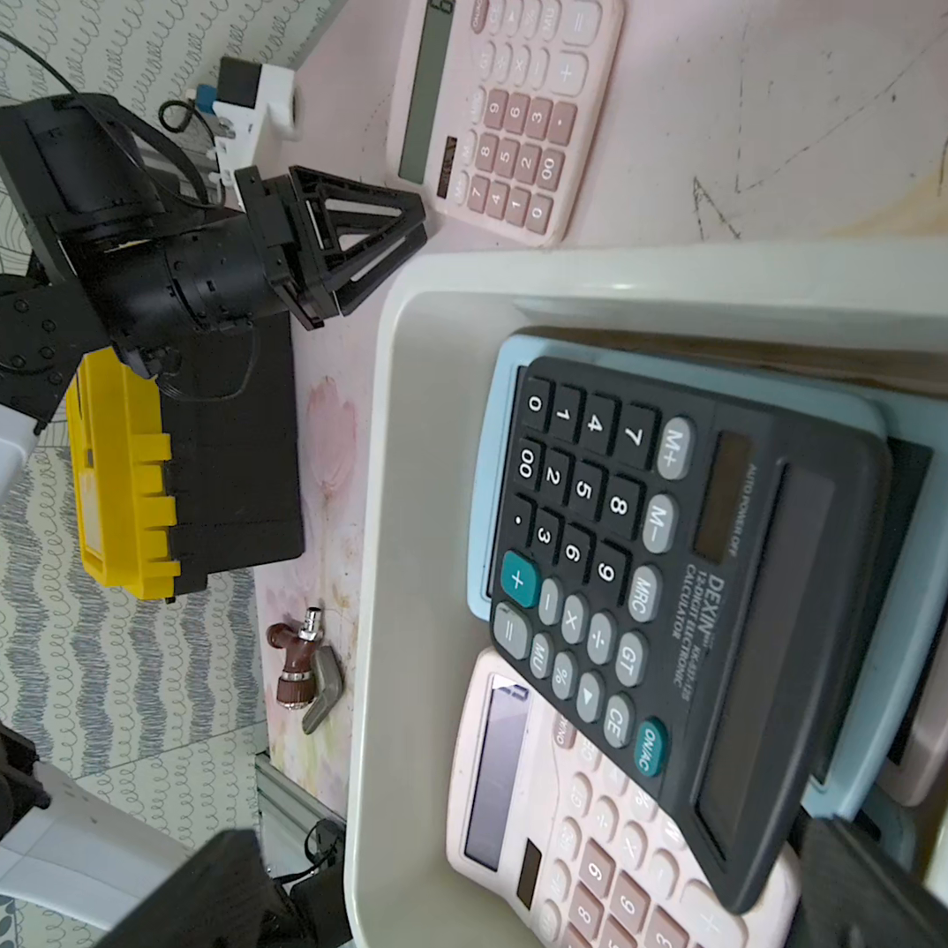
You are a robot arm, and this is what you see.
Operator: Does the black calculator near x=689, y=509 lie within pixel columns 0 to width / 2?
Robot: no
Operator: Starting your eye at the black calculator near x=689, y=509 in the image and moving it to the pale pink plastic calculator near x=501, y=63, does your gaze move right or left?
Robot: left
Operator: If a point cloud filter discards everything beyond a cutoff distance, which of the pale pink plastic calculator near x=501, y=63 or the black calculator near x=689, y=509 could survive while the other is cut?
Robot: the black calculator
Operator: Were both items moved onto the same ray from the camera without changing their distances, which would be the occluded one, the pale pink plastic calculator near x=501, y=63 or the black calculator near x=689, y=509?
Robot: the pale pink plastic calculator
